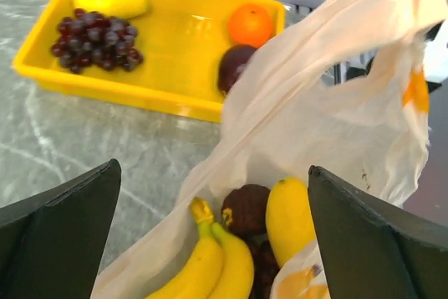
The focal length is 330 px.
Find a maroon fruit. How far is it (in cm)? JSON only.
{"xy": [236, 59], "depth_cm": 48.7}
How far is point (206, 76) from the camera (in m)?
0.548
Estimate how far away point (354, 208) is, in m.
0.096
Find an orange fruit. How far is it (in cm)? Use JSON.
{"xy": [250, 26], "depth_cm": 53.4}
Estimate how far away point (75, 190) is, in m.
0.108
